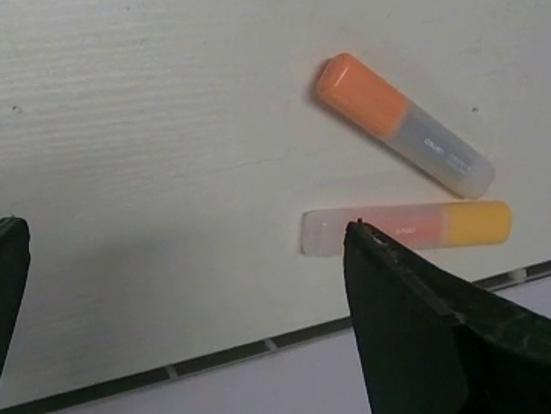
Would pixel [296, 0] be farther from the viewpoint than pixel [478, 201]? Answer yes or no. no
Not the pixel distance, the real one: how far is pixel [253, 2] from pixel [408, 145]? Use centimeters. around 10 cm
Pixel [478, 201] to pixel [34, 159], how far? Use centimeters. around 23 cm
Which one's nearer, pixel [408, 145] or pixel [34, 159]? pixel [34, 159]
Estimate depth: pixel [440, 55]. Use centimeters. around 31 cm
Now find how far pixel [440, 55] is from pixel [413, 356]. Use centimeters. around 24 cm
